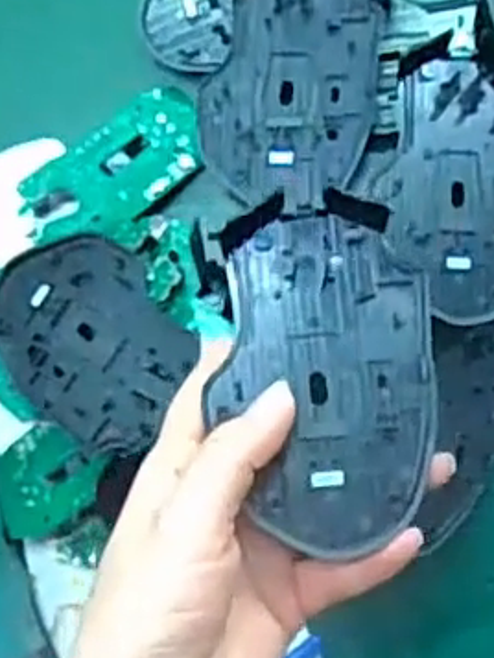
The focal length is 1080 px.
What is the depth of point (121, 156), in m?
0.48
